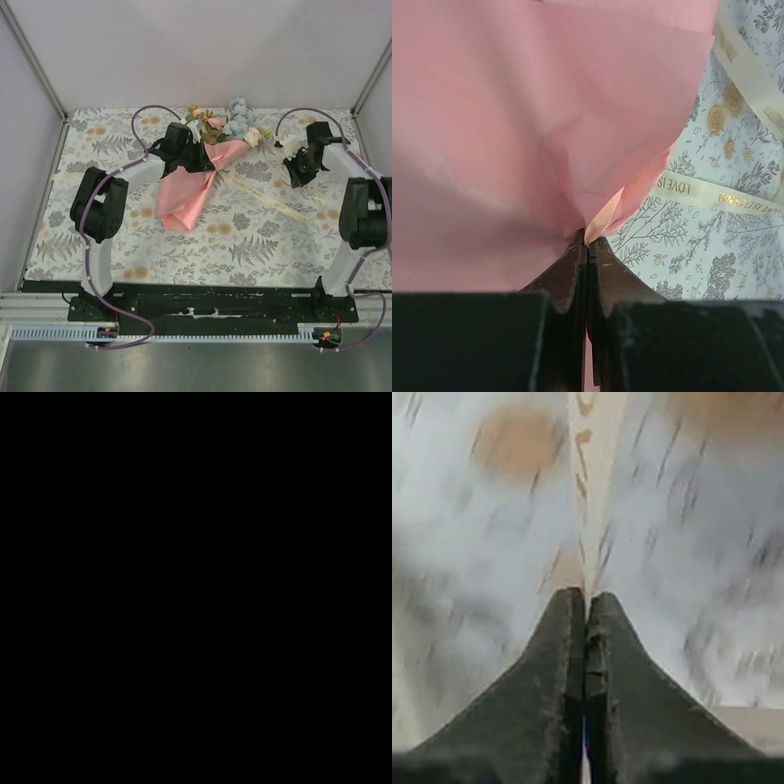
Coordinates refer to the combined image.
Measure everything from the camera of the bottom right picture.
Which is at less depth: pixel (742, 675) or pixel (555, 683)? pixel (555, 683)
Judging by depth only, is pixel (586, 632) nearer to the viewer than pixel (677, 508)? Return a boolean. true
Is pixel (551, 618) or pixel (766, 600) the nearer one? pixel (551, 618)
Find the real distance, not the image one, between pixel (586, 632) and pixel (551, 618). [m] 0.009 meters
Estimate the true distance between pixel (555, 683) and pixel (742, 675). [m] 0.122 meters
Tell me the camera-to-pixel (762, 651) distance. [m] 0.208 meters
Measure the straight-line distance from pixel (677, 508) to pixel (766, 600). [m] 0.034 meters
